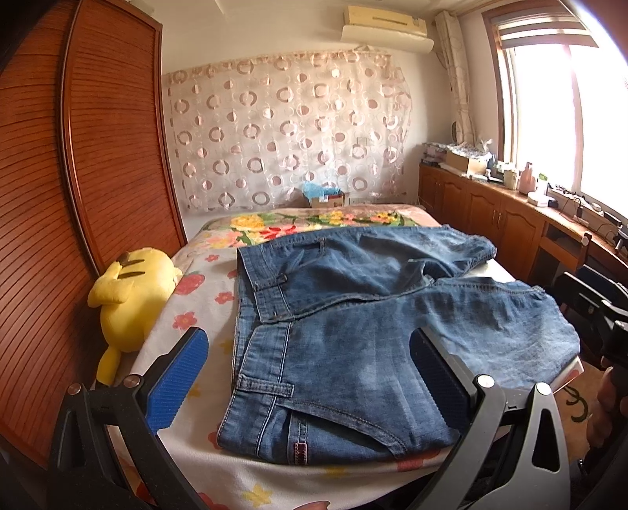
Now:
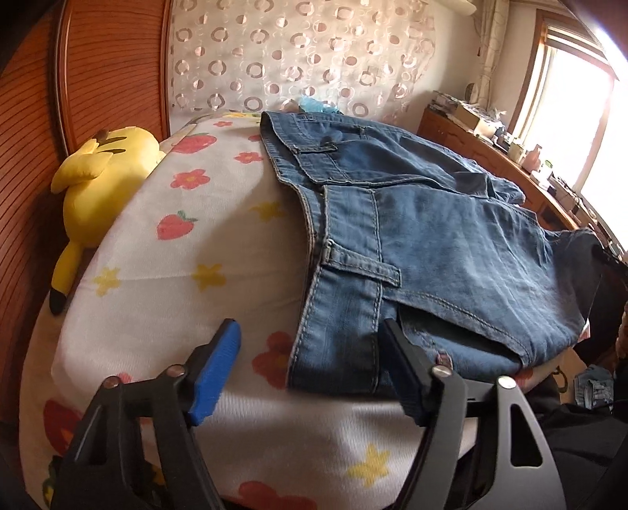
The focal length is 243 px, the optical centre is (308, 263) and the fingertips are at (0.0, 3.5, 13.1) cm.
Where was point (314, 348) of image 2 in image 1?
[229, 430]
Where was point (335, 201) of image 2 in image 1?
[255, 343]
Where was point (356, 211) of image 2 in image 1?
[269, 347]
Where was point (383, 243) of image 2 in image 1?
[285, 368]
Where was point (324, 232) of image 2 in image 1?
[239, 369]
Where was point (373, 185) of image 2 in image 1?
[297, 318]
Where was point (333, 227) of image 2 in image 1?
[246, 365]
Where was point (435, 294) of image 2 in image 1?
[318, 401]
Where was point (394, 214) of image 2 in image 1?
[298, 345]
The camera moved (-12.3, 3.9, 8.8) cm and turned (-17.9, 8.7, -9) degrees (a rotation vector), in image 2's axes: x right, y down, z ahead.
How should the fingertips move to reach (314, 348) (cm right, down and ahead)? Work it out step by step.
In image 1: (229, 430)
Lens distortion: too large to triangulate
Depth by eye: about 10.8 cm
Right of the camera = (x - centre x) * depth / focal length = (314 - 308) * 10.8 / 243 = 0.3 cm
Down from the camera = (y - centre y) * depth / focal length = (348 - 263) * 10.8 / 243 = 3.8 cm
From the fingertips = (right, down, depth) - fingertips = (0.3, 3.8, 10.8) - (0.0, 3.5, 13.1) = (0.3, 0.3, -2.3) cm
If I closed now, would that point be between the fingertips? yes
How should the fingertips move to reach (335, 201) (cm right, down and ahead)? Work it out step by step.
In image 1: (255, 343)
Lens distortion: small
Without the rotation = (255, 343) rotated by (17.9, -8.7, 9) degrees = (212, 254)
Disparity in x = 212 - 335 = -123 px
Pixels from centre = 212 - 308 = -96 px
Depth = (focal length * move right - pixels from centre * move ahead) / disparity = (243 * (-12.3) - (-96) * 8.8) / (-123) = (-2988.9 - (-844.8)) / (-123) = -2144.1 / (-123) = 17.4 cm
Right of the camera = (x - centre x) * depth / focal length = (335 - 308) * 17.4 / 243 = 1.9 cm
Down from the camera = (y - centre y) * depth / focal length = (201 - 263) * 17.4 / 243 = -4.4 cm
From the fingertips = (right, down, depth) - fingertips = (1.9, -4.4, 17.4) - (0.0, 3.5, 13.1) = (1.9, -7.9, 4.3) cm
If I closed now, would that point be between the fingertips? no
